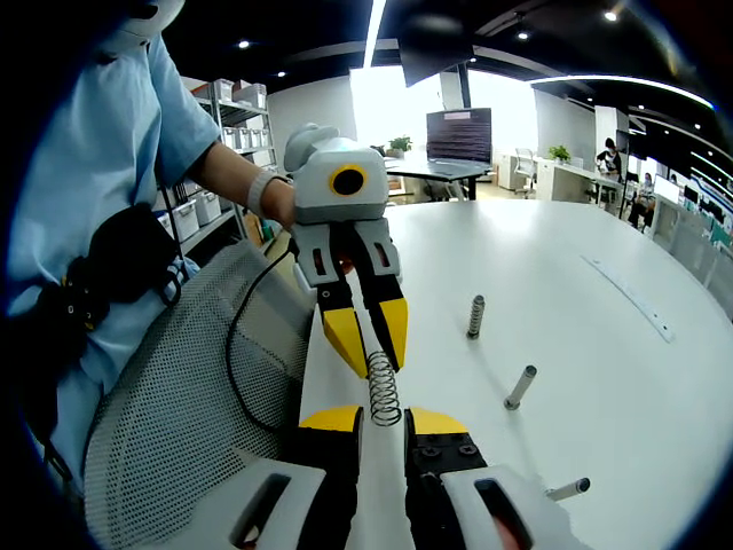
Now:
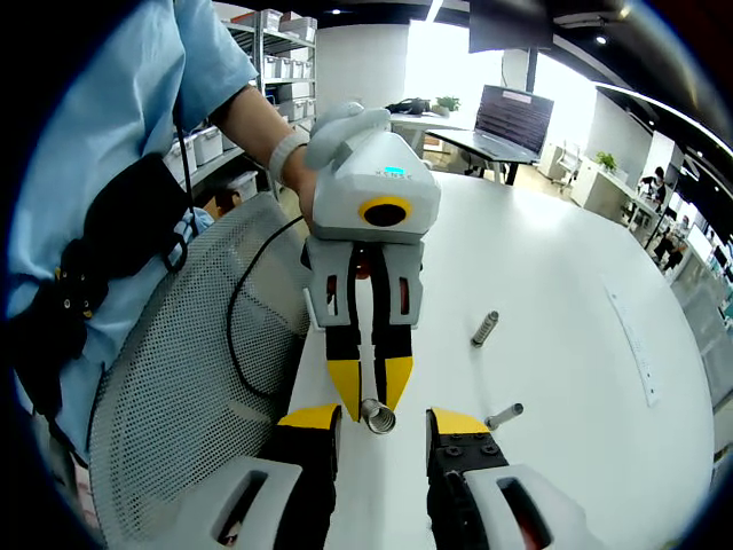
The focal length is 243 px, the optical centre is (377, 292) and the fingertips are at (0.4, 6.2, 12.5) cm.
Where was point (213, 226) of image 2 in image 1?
[202, 270]
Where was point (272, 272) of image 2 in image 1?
[262, 312]
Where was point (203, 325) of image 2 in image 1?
[201, 360]
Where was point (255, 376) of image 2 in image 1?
[259, 410]
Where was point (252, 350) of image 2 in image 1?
[253, 385]
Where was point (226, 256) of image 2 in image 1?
[217, 300]
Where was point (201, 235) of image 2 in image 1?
[192, 279]
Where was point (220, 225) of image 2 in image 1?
[209, 268]
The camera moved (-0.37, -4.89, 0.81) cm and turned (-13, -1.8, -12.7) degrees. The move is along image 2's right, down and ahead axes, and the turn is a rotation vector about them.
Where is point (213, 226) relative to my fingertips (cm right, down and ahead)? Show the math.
In image 1: (202, 270)
Lens distortion: noticeable, but triangulation still works here
Corrected for the turn = (202, 270) rotated by (13, 1.8, 12.7) degrees = (218, 174)
Shift in y = 174 - 226 = -52 px
Pixels from centre = 174 - 292 = -118 px
Depth = (focal length × move down - pixels from centre × move ahead) / shift = (243 × (-4.89) - (-118) × 0.81) / (-52) = (-1188.27 - (-95.58)) / (-52) = -1092.69 / (-52) = 21.0 cm
Right of the camera ≈ -17.5 cm
Down from the camera ≈ -7.1 cm
Offset = (right, down, depth) - fingertips = (-17.5, -7.1, 21.0) - (0.4, 6.2, 12.5) = (-17.9, -13.3, 8.5) cm
Between the fingers? no
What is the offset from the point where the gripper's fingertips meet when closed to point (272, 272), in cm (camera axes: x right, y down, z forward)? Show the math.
In image 1: (262, 312)
Lens distortion: small
Corrected for the turn = (262, 312) rotated by (13, 1.8, 12.7) degrees = (274, 232)
Shift in y = 232 - 272 = -40 px
Pixels from centre = 232 - 292 = -60 px
Depth = (focal length × move down - pixels from centre × move ahead) / shift = (243 × (-4.89) - (-60) × 0.81) / (-40) = (-1188.27 - (-48.6)) / (-40) = -1139.67 / (-40) = 28.5 cm
Right of the camera ≈ -13.2 cm
Down from the camera ≈ -2.5 cm
Offset = (right, down, depth) - fingertips = (-13.2, -2.5, 28.5) - (0.4, 6.2, 12.5) = (-13.6, -8.7, 16.0) cm
Between the fingers? no
